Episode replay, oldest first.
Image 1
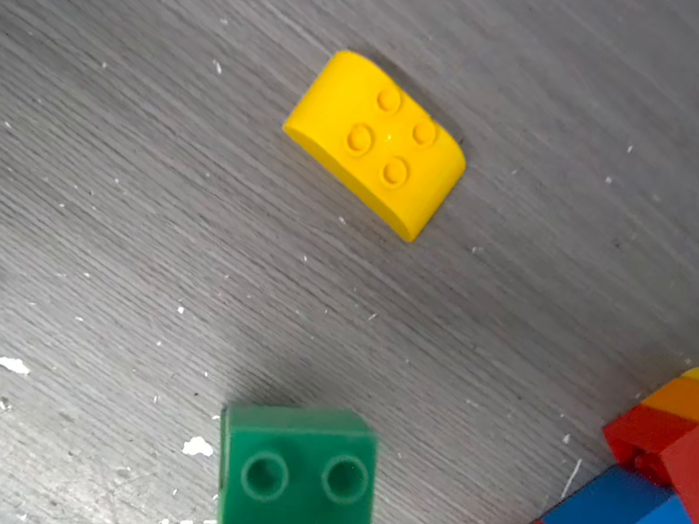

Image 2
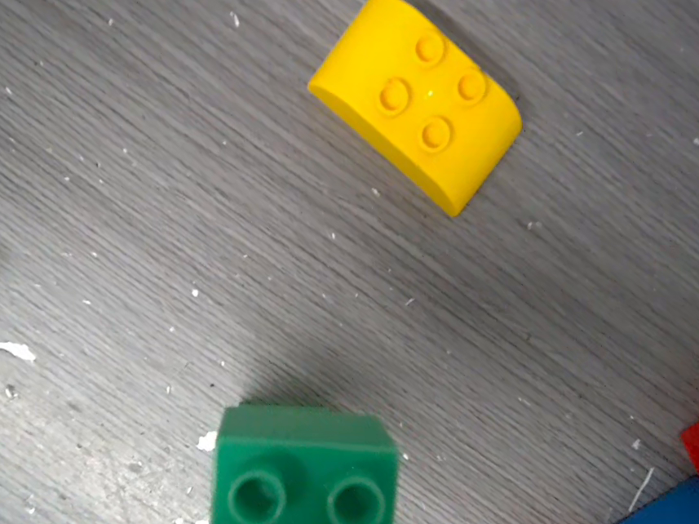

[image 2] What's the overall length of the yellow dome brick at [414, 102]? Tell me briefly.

2.3 inches, roughly.

